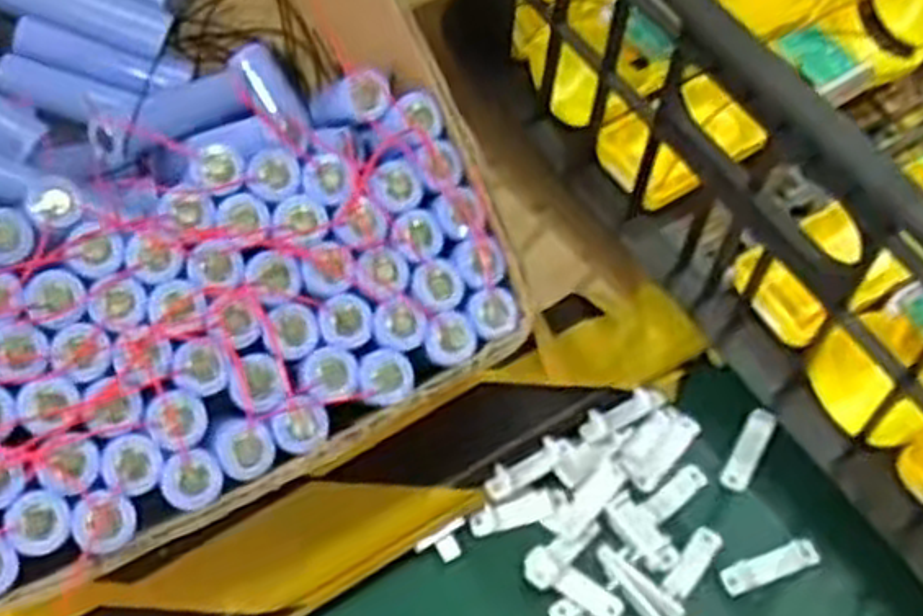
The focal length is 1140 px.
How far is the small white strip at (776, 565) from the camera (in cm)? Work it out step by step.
Edges: (721, 585), (816, 547)
Physical size ≈ 3.7 cm
Apparent size = √((816 - 721)² + (585 - 547)²) = 102 px
Distance = focal length · physical size / apparent size = 1140 · 3.7 / 102 = 41.4 cm
